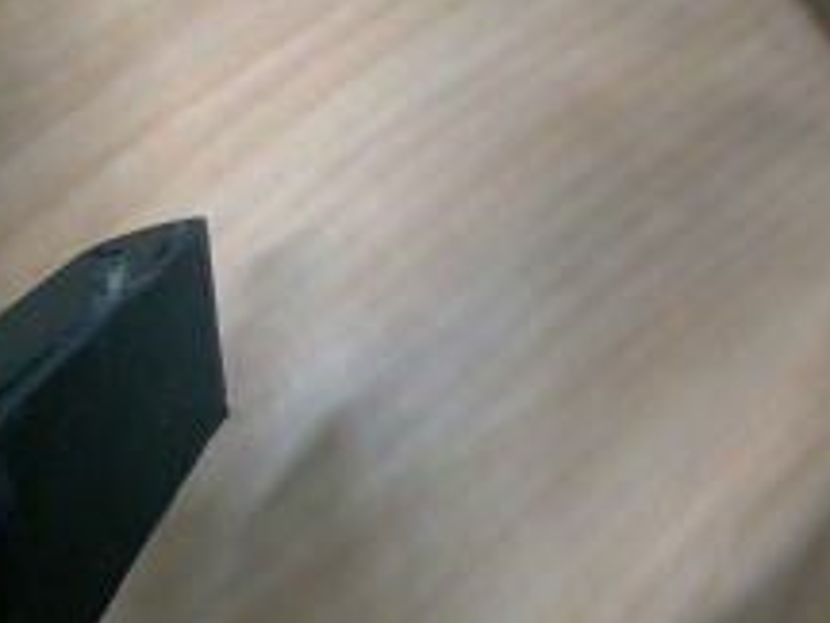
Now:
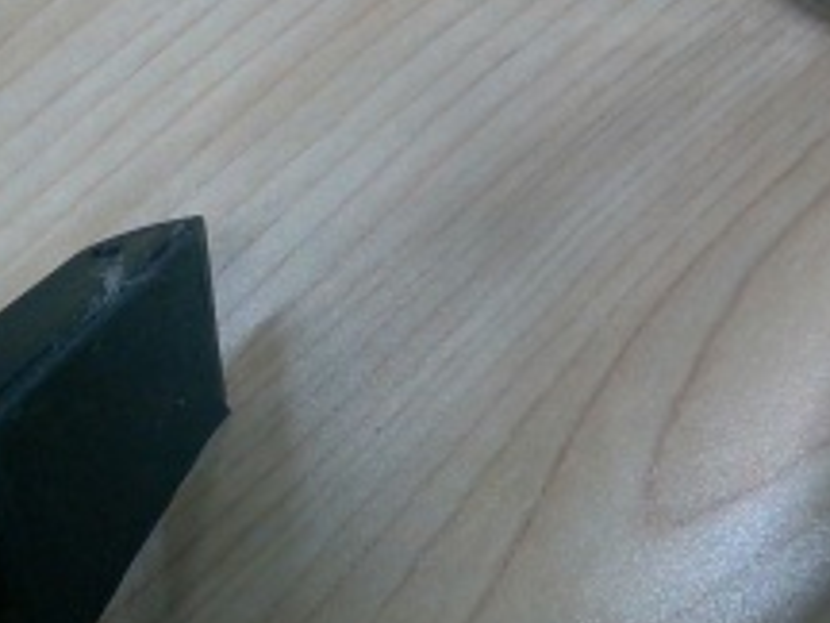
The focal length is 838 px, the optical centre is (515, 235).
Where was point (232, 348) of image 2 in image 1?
[369, 500]
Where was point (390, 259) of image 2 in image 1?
[519, 422]
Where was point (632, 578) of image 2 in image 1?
out of view
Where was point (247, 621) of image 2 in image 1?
out of view
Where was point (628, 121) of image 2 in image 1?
[755, 294]
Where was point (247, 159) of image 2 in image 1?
[389, 309]
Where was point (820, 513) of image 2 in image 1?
out of view
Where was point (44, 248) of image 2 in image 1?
hidden
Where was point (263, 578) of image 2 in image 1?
out of view
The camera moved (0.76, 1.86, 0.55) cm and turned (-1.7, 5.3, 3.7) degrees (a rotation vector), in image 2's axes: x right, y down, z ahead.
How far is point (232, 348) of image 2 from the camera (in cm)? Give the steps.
Match in image 1: (369, 500)
Lens distortion: small
With the camera's turn undone = (369, 500) rotated by (1.7, -5.3, -3.7) degrees = (306, 489)
Shift in y = 489 - 348 = 141 px
Pixels from centre = 489 - 235 = 254 px
Depth = (focal length * move down - pixels from centre * move ahead) / shift = (838 * 1.86 - 254 * 0.55) / 141 = (1558.68 - 139.7) / 141 = 1418.98 / 141 = 10.1 cm
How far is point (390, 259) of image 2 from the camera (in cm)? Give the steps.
Match in image 1: (519, 422)
Lens distortion: small
With the camera's turn undone = (519, 422) rotated by (1.7, -5.3, -3.7) degrees = (453, 398)
Shift in y = 398 - 259 = 139 px
Pixels from centre = 398 - 235 = 163 px
Depth = (focal length * move down - pixels from centre * move ahead) / shift = (838 * 1.86 - 163 * 0.55) / 139 = (1558.68 - 89.65) / 139 = 1469.03 / 139 = 10.6 cm
